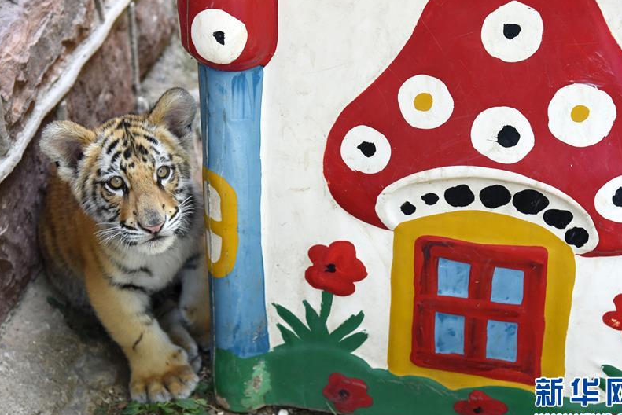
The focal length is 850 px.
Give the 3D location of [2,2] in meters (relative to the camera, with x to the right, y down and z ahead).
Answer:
(-1.05, -0.70, 2.89)

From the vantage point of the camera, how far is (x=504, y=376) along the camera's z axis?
97.2 inches

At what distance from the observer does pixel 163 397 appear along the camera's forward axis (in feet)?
9.21

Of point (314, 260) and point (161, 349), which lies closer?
point (314, 260)

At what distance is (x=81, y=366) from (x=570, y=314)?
64.3 inches

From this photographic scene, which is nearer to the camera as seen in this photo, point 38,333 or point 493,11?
point 493,11

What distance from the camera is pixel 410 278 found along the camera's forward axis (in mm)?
2403

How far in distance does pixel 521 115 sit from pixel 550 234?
1.12 ft

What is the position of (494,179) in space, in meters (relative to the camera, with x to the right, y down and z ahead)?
(0.48, -0.07, 2.21)

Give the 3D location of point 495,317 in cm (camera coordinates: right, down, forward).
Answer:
(52, 31, 240)

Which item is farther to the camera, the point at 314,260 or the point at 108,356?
the point at 108,356

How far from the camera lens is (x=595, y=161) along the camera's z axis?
2132 millimetres

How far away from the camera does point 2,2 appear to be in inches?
114

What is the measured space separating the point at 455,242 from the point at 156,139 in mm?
994

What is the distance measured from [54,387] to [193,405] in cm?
45

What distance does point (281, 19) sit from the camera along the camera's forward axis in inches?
86.0

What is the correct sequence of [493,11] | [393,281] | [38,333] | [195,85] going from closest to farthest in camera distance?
1. [493,11]
2. [393,281]
3. [38,333]
4. [195,85]

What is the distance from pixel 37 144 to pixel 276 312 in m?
1.10

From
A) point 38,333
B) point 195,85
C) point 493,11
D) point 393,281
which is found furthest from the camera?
point 195,85

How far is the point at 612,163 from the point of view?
6.98 feet

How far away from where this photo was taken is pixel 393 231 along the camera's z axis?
7.73 ft

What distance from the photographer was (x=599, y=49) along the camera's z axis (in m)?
2.03

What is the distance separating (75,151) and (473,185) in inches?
50.0
